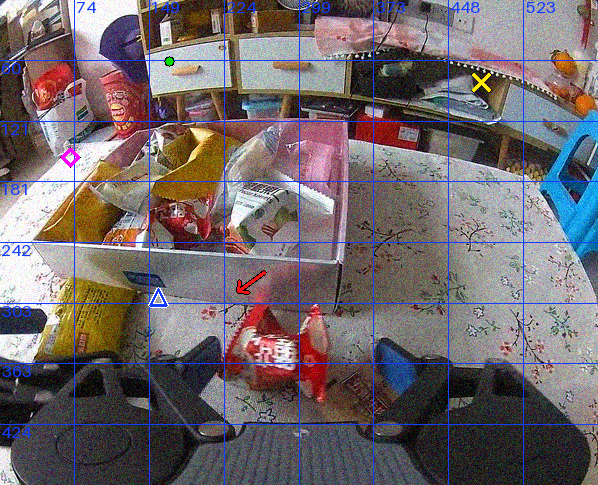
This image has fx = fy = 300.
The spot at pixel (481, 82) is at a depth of 79.7 centimetres.
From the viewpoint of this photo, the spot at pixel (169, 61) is 87.3 centimetres away.
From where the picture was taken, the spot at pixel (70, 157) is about 38.7 centimetres away.
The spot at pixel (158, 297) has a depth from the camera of 18.3 centimetres.
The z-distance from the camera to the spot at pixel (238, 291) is 16.8 centimetres.
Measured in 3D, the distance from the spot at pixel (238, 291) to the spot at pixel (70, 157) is 46.1 centimetres.
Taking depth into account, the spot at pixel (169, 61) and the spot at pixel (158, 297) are 106.5 centimetres apart.
